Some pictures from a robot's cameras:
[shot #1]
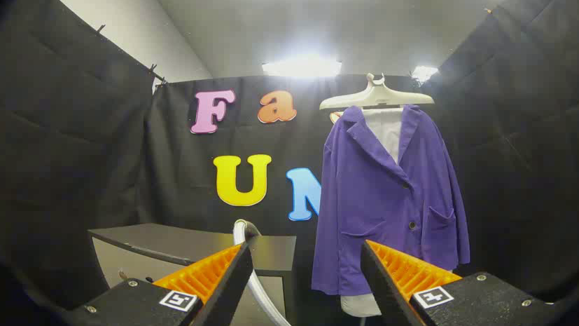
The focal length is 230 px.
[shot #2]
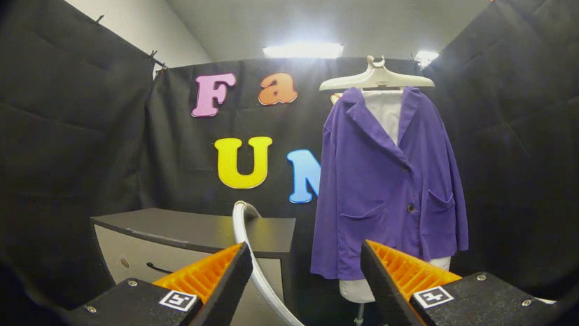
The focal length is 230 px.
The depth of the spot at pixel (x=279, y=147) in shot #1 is 1227 millimetres.
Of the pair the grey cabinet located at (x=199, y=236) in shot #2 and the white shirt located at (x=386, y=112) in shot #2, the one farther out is the white shirt.
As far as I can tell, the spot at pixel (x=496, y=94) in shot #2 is 641 millimetres from the camera.
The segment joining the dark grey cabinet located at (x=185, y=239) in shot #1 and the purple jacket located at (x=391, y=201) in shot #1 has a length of 564 millimetres.
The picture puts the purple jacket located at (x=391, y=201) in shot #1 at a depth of 555 millimetres.
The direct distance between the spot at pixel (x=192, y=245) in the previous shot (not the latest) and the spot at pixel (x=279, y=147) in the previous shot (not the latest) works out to 820 millimetres.
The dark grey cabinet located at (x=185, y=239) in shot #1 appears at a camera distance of 550 millimetres.
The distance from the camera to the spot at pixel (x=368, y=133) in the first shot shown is 597 millimetres.
